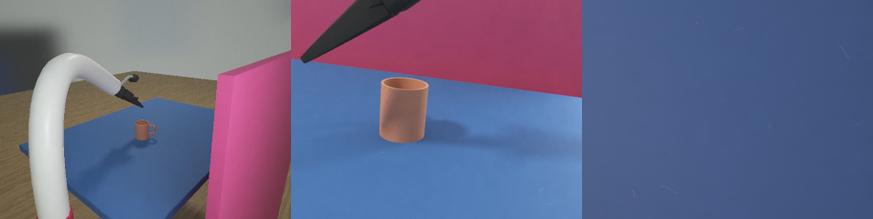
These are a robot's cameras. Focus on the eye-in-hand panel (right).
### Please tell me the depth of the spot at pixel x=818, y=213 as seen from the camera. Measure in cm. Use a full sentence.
The estimated depth of the spot at pixel x=818, y=213 from the camera is 28.5cm.

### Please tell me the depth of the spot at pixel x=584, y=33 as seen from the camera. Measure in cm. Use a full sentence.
The estimated depth of the spot at pixel x=584, y=33 from the camera is 37.5cm.

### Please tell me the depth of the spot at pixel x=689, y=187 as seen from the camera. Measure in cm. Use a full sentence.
The estimated depth of the spot at pixel x=689, y=187 from the camera is 28.3cm.

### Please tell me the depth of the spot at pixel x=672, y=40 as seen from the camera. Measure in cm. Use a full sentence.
The estimated depth of the spot at pixel x=672, y=40 from the camera is 38.4cm.

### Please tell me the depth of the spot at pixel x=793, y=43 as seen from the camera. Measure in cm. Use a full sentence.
The estimated depth of the spot at pixel x=793, y=43 from the camera is 40.4cm.

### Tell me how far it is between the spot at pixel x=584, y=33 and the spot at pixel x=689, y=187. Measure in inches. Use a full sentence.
The distance of the spot at pixel x=584, y=33 from the spot at pixel x=689, y=187 is about 7.8in.

